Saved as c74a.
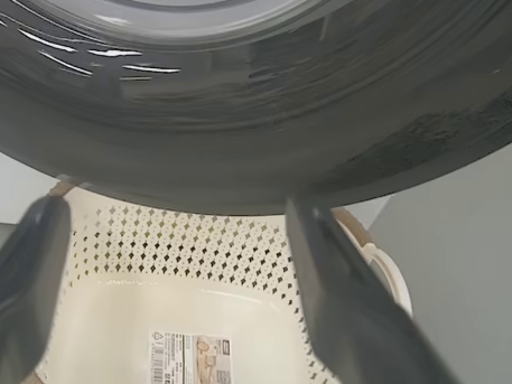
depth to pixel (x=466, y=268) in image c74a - 29.7 inches
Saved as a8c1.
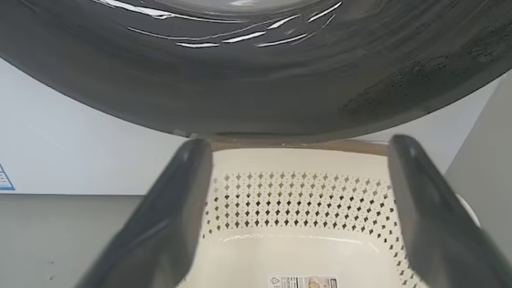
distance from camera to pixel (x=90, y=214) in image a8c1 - 23.5 inches
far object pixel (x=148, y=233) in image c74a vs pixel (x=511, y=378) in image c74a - pixel (x=511, y=378) in image c74a
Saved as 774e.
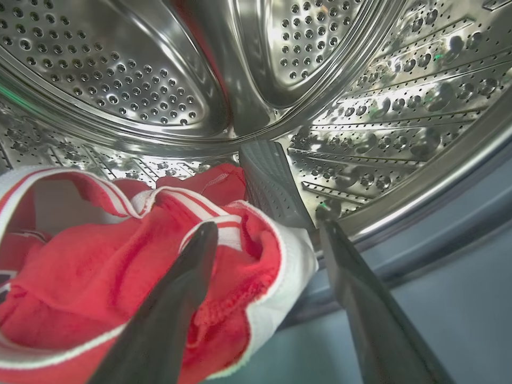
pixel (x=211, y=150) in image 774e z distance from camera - 15.8 inches
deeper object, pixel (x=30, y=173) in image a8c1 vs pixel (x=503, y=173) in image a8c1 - pixel (x=503, y=173) in image a8c1
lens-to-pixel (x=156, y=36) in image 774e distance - 12.6 inches
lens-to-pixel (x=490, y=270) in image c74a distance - 30.1 inches
